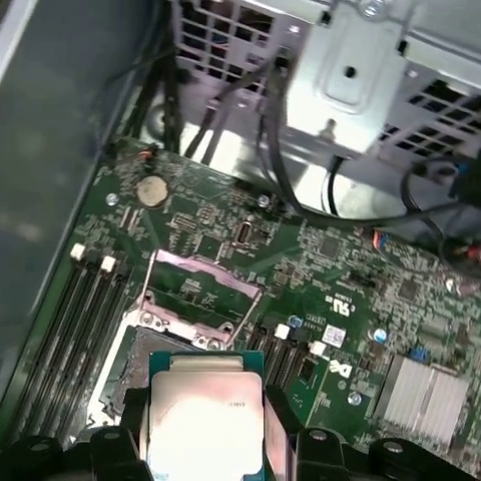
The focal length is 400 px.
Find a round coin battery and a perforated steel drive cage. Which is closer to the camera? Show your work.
Round coin battery: pixel (151, 191), depth: about 26.0 cm
Perforated steel drive cage: pixel (366, 59), depth: about 18.8 cm
Comparison: 18.8 < 26.0
Closer: perforated steel drive cage
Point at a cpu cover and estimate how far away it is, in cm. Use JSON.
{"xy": [205, 272], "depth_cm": 26.1}
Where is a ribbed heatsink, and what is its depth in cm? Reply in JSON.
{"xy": [421, 392], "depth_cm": 24.4}
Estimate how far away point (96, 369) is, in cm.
25.6
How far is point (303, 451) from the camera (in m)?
0.100
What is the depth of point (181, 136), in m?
0.286
